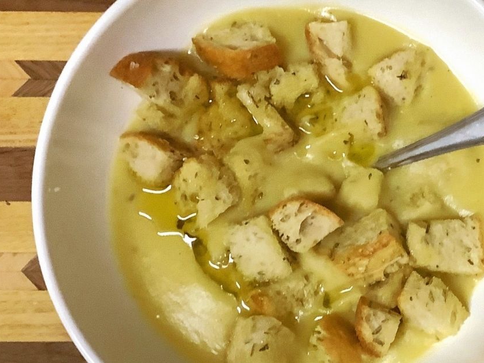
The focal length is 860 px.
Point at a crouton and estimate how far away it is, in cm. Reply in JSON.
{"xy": [164, 80], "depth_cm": 36.3}
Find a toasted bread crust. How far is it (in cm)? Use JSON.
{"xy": [237, 58], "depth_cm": 36.3}
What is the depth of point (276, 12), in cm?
37.6
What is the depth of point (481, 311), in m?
0.368
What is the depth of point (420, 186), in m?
0.370
